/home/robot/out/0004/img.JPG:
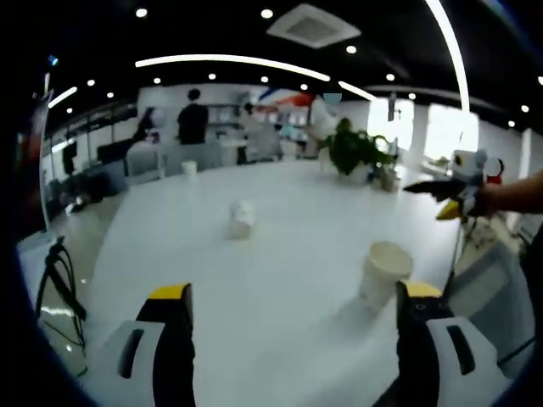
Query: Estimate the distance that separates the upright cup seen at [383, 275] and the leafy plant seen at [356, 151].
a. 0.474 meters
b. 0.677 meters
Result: b.
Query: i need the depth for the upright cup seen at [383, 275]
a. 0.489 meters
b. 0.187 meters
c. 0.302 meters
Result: b.
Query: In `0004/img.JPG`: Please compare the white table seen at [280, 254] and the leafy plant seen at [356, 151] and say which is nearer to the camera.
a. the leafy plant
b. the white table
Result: b.
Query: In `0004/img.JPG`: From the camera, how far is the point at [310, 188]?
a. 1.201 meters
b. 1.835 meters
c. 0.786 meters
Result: c.
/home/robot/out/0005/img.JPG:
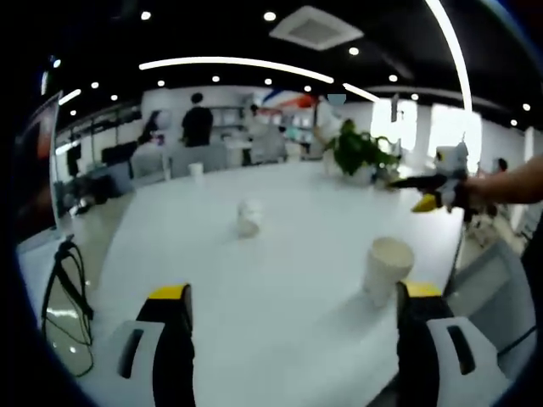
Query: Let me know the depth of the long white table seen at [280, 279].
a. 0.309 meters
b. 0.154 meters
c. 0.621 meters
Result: a.
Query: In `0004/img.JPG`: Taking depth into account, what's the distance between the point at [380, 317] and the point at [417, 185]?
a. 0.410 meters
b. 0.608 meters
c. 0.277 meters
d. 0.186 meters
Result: c.
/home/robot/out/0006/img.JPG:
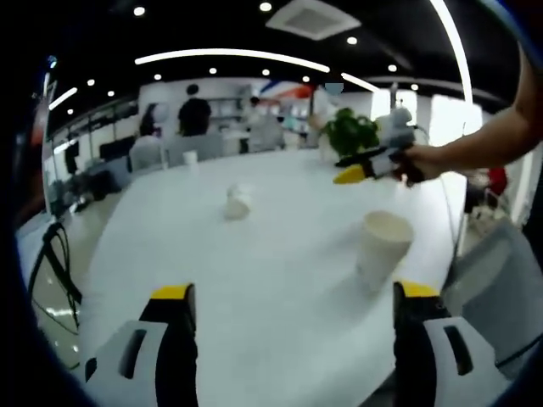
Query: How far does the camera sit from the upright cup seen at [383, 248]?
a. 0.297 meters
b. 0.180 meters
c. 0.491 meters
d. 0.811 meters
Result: b.
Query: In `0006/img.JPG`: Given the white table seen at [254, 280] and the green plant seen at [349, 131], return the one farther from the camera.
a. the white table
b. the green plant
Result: b.
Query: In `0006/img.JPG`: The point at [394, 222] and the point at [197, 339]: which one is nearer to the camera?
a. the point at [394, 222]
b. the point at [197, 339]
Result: b.
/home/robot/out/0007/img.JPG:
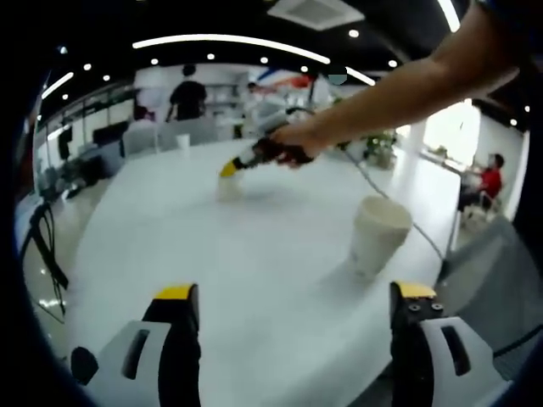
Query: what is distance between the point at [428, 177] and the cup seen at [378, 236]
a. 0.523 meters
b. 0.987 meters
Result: b.
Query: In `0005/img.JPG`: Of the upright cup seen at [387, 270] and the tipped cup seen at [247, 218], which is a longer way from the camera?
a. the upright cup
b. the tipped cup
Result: b.
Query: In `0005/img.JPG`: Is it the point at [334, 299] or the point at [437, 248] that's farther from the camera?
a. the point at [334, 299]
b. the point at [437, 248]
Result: b.
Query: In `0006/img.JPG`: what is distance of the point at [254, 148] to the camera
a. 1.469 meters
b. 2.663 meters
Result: b.
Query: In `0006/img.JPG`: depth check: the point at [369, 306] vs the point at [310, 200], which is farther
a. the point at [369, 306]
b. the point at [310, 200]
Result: b.
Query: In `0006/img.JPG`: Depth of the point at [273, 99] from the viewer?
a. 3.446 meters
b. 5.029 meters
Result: b.
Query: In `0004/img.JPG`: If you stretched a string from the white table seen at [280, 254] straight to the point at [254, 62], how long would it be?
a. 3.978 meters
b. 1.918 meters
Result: a.
